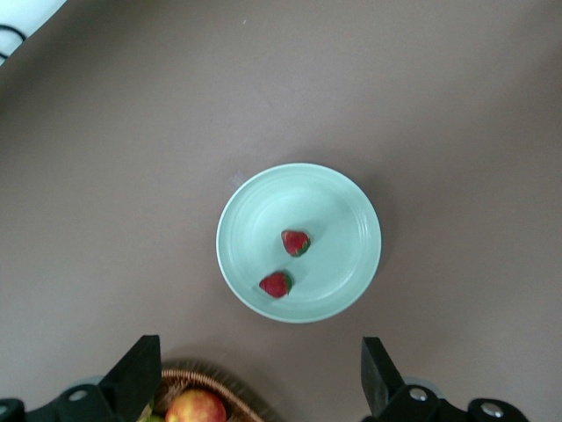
Operator: Operator check: the plate at column 342, row 212 left or right of TCP?
Robot: right
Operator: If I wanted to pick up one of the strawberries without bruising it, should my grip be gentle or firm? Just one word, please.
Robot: Gentle
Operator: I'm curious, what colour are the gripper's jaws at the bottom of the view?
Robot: The gripper's jaws are black.
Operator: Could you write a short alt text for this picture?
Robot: Two strawberries rest on a round plate, with a wicker basket of fruit partly visible at the bottom edge.
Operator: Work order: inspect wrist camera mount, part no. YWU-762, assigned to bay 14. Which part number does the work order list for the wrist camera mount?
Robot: YWU-762
Operator: Please state the horizontal and vertical adjustment that aligns the gripper's axis with the red apple at column 196, row 408.
Robot: left 98 millimetres / down 198 millimetres
